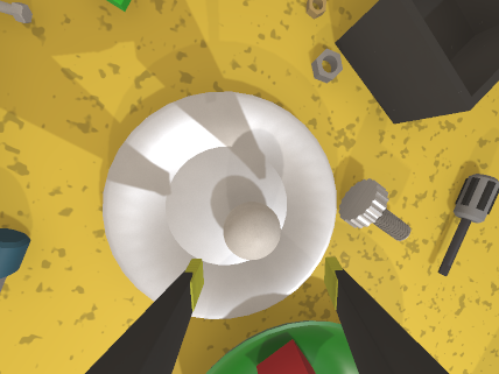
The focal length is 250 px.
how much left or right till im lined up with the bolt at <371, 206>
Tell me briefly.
For the bolt at <371, 206>: 7.5 cm right.
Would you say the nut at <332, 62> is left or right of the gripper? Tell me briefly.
Hmm, right.
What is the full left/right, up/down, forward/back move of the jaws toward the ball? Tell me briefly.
0.7 cm left, 1.0 cm up and 2.9 cm forward from the fingertips.
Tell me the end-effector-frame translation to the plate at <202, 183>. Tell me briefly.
Head 4.5 cm left, 3.2 cm up and 6.4 cm forward.
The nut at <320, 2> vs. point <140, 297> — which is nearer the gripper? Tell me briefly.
point <140, 297>
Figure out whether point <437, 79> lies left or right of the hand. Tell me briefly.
I'm going with right.
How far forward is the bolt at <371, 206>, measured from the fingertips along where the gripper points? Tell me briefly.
Still 5.1 cm.
